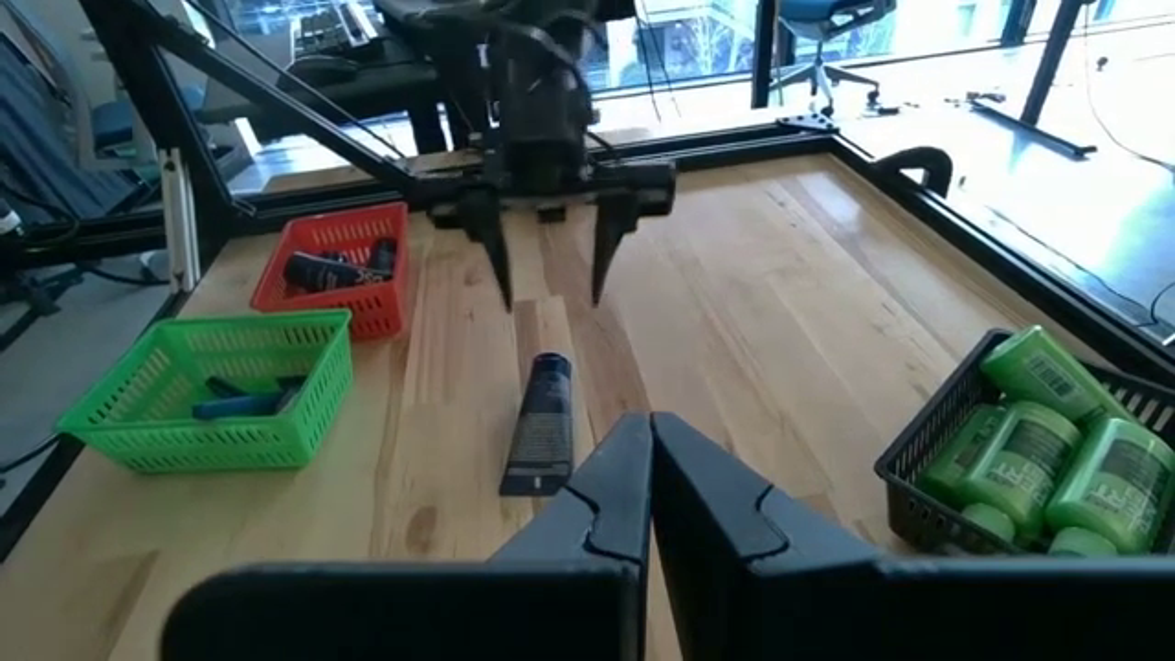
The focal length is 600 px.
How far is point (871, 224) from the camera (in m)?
0.586
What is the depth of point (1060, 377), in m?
0.319
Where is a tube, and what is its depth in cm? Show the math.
Location: (542, 423)
Edge pixels: (516, 420), (573, 434)
Span in the image = √((573 − 516)² + (434 − 420)²) = 59 px
True span ≈ 4.0 cm
Depth = focal length × true span ÷ span in the image = 600 × 4.0 ÷ 59 = 40.7 cm
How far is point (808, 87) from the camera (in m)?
3.468
